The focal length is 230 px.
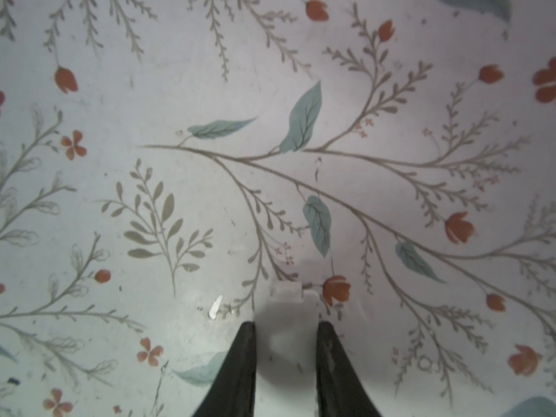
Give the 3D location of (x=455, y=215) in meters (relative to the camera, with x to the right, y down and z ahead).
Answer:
(0.070, 0.002, 0.089)

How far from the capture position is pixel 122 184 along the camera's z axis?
0.343 ft

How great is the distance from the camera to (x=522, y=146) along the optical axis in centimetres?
8.4

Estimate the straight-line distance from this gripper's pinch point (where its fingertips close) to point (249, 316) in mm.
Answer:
17

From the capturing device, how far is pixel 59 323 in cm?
11.4

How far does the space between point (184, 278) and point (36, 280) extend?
7.2 centimetres

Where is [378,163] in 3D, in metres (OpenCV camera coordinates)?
(0.040, -0.017, 0.091)

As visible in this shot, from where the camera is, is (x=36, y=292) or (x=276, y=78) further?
(x=36, y=292)

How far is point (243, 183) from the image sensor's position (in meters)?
0.098

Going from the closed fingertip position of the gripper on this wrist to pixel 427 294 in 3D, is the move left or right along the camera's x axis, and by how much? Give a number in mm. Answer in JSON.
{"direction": "right", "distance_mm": 58}

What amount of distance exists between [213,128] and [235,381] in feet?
0.275

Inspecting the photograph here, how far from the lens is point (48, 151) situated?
0.108m

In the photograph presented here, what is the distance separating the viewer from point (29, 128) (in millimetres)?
108

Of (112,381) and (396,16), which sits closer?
(396,16)

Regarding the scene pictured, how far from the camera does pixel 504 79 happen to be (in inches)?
3.26

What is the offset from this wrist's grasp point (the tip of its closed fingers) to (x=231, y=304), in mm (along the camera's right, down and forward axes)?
(-22, -9, 7)

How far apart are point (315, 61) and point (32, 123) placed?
0.418ft

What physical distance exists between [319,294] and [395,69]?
89mm

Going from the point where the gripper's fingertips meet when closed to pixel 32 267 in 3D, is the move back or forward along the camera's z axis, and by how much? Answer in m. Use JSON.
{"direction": "forward", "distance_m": 0.018}

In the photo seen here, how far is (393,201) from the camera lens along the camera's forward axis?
0.091m

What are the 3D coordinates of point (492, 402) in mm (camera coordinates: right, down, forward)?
(87, 73, 93)

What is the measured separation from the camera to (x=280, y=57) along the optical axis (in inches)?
3.63

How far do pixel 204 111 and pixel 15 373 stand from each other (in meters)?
0.149

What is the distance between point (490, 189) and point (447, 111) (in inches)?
1.29

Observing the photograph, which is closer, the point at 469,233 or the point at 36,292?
the point at 469,233
